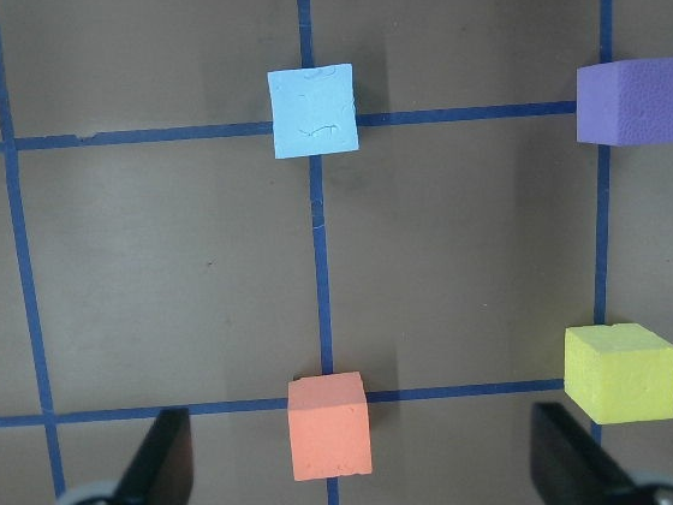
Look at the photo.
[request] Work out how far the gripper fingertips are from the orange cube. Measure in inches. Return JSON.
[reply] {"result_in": 11.2}
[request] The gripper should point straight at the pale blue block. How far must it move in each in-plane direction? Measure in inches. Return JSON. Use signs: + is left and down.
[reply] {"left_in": 0.6, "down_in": -4.7}
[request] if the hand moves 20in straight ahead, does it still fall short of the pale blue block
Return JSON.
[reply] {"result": false}
